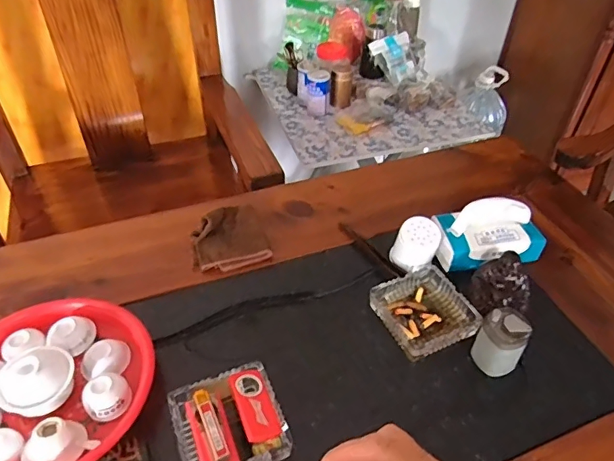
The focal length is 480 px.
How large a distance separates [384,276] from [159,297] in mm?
348

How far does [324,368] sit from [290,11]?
1.237 m

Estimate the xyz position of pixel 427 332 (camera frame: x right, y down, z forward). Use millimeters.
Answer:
(173, 145, 681)

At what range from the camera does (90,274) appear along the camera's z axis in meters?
0.762

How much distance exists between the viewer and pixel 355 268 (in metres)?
0.779

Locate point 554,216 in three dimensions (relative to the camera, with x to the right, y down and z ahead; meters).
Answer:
(0.447, -0.025, 0.855)

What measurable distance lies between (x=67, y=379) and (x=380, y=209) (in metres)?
0.548

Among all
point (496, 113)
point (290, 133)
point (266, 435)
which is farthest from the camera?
point (496, 113)

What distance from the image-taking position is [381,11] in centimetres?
158.3

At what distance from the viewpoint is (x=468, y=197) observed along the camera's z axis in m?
0.858

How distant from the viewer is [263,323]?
704 millimetres

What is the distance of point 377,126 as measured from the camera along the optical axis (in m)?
1.378

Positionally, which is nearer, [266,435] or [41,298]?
[266,435]

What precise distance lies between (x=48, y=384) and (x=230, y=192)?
944 millimetres

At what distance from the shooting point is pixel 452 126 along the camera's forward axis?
135.4 cm

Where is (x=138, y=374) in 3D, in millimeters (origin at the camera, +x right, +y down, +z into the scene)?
(-220, 188, 629)

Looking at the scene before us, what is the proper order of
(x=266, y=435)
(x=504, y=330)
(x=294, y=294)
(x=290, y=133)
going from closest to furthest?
1. (x=266, y=435)
2. (x=504, y=330)
3. (x=294, y=294)
4. (x=290, y=133)

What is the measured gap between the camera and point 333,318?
0.710 meters

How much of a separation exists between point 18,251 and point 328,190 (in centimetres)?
53.4

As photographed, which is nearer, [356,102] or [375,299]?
[375,299]

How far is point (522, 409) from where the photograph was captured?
598 millimetres

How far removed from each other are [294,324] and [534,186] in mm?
543

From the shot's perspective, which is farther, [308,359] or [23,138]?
[23,138]
